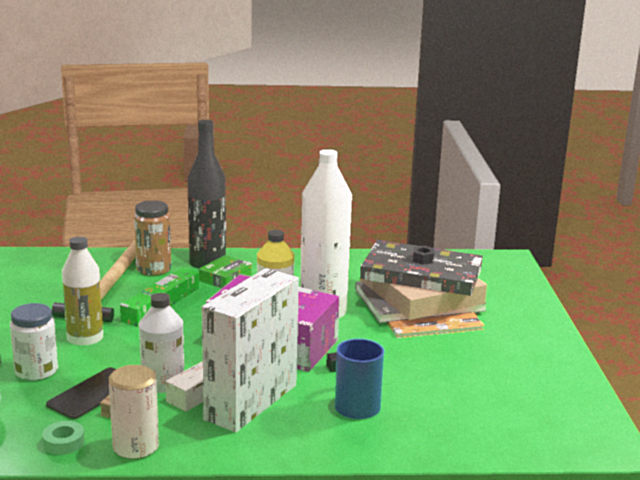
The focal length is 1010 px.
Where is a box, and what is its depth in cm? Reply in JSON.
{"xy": [249, 348], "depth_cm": 149.6}
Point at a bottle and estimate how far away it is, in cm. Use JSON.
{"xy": [82, 295], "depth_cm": 171.7}
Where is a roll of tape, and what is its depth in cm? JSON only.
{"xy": [60, 443], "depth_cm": 144.9}
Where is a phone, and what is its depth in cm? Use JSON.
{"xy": [82, 395], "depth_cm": 158.9}
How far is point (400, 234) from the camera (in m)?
4.021
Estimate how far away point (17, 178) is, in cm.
449.2
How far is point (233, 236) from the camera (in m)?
3.953
